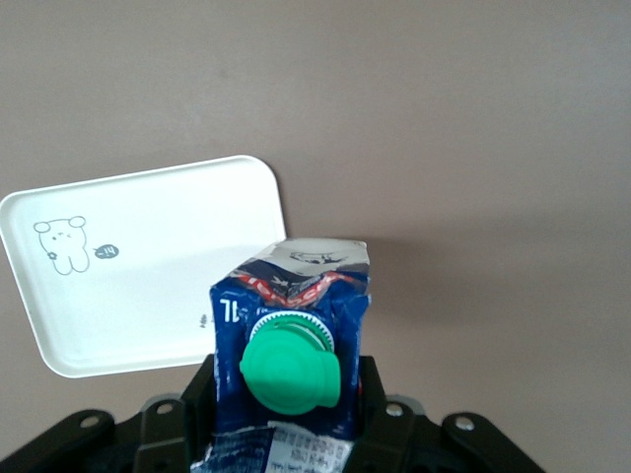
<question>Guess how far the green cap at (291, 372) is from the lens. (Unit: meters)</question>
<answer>0.121</answer>
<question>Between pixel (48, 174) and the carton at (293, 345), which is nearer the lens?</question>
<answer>carton at (293, 345)</answer>
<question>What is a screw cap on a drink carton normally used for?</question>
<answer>It closes the opening so the contents can be poured out and then sealed again.</answer>
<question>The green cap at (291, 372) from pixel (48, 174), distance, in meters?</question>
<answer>0.416</answer>
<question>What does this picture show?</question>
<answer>A black gripper is holding a blue carton with a green cap, next to a white tray with a cartoon animal drawn on it, on a plain greyish-brown surface.</answer>
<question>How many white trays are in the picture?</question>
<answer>Just one.</answer>
